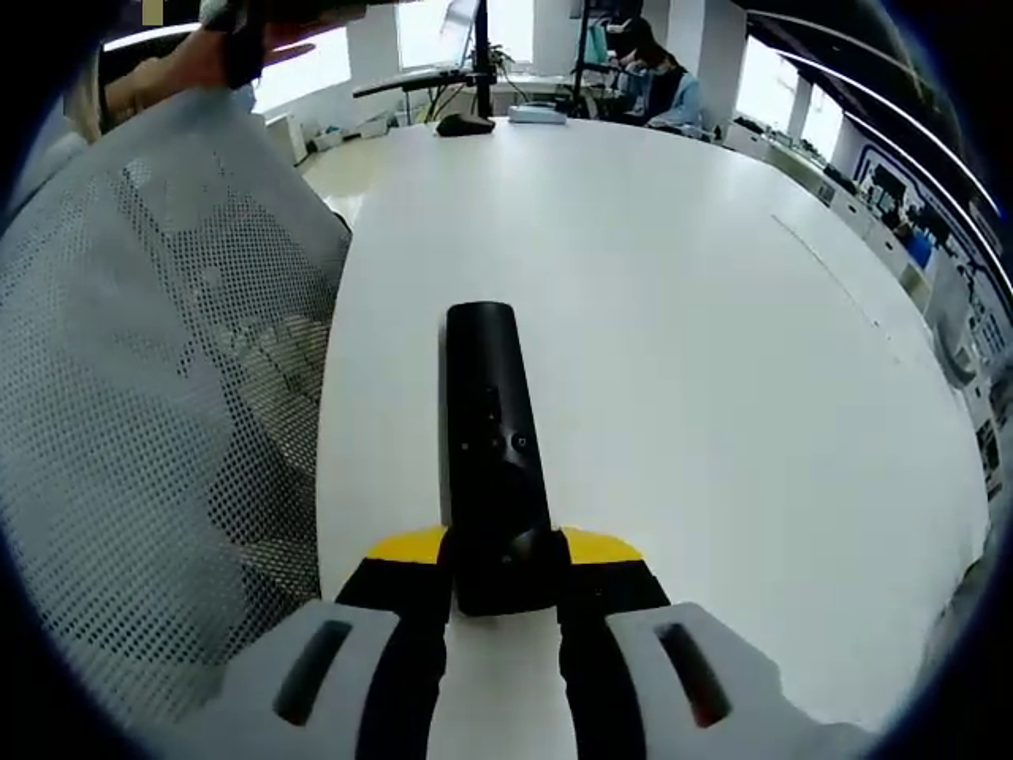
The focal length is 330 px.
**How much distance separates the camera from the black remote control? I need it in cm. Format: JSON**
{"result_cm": 10.5}

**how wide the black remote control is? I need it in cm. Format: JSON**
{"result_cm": 3.6}

